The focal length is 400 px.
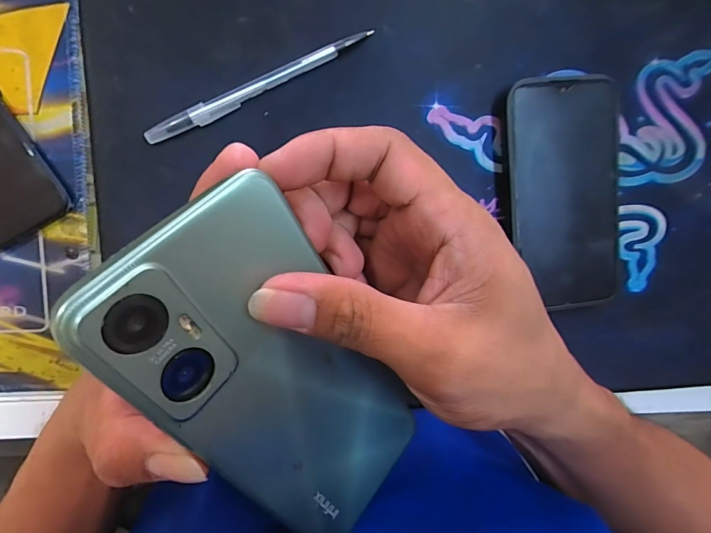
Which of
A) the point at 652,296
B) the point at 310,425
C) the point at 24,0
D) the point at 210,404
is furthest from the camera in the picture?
the point at 652,296

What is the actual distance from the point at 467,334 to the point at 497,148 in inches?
7.54

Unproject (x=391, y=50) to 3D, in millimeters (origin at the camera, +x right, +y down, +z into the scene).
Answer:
(23, -141, 259)

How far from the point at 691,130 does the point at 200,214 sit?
0.345 meters

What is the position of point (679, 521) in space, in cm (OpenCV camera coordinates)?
(18.5, 14.5, 22.6)

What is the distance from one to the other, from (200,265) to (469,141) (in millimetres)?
216

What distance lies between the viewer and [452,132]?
27.2 cm

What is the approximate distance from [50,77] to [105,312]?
21.7 cm

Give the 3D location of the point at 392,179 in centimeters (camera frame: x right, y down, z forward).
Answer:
(1.3, -3.1, 14.1)

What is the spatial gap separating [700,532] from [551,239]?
0.617 ft

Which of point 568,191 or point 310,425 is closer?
point 310,425

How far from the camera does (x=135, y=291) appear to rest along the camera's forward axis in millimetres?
107

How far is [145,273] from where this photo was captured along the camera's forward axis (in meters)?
0.108

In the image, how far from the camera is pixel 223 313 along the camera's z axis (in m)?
0.128

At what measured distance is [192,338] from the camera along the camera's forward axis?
0.400 ft

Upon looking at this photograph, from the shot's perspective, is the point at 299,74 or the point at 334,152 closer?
the point at 334,152

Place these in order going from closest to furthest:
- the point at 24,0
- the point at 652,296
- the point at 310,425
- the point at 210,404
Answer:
1. the point at 210,404
2. the point at 310,425
3. the point at 24,0
4. the point at 652,296

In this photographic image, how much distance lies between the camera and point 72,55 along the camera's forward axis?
0.774 ft

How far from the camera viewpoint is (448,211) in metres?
0.139

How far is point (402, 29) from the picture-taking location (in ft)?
0.840

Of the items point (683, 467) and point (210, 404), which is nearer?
point (210, 404)

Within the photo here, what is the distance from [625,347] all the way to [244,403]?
305mm

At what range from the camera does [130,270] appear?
105 mm
